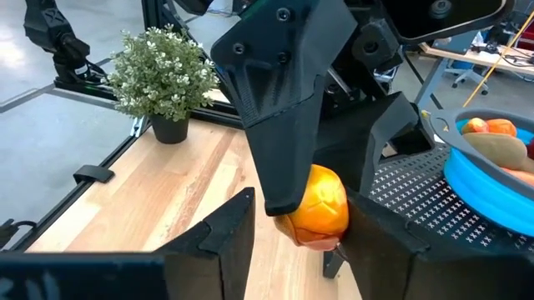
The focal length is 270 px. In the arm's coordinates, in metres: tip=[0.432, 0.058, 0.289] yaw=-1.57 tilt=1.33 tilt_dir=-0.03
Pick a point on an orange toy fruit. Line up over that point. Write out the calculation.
Orange toy fruit: pixel (314, 225)
Spot straight below the gripper: (294, 197)
Error right in the image: about 0.004 m
Error up in the image: about -0.020 m
Image right, in the arm's axes = (cos(yaw), sin(yaw)) = (cos(-1.57), sin(-1.57)) = (0.001, -1.000)
Image up, in the arm's axes = (-sin(yaw), cos(yaw)) = (1.000, 0.001)
Move = error right * image right + error up * image up = 0.004 * (0.001, -1.000) + (-0.020) * (1.000, 0.001) = (-0.020, -0.004) m
Target = tip + move = (0.432, 0.058) + (-0.020, -0.004) = (0.412, 0.054) m
Length of the move = sqrt((-0.020)^2 + (-0.004)^2) = 0.02040 m
Lined up already (within 0.02 m)? 0.02040 >= 0.02, so no
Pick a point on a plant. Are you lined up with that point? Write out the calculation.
Plant: pixel (162, 79)
Spot straight below the gripper: (294, 197)
Error right in the image: about -0.175 m
Error up in the image: about 0.349 m
Image right, in the arm's axes = (cos(yaw), sin(yaw)) = (cos(-1.57), sin(-1.57)) = (0.001, -1.000)
Image up, in the arm's axes = (-sin(yaw), cos(yaw)) = (1.000, 0.001)
Move = error right * image right + error up * image up = -0.175 * (0.001, -1.000) + 0.349 * (1.000, 0.001) = (0.349, 0.175) m
Target = tip + move = (0.432, 0.058) + (0.349, 0.175) = (0.781, 0.233) m
Length of the move = sqrt(0.349^2 + 0.175^2) = 0.390 m
Lined up (within 0.02 m)? 0.390 >= 0.02, so no
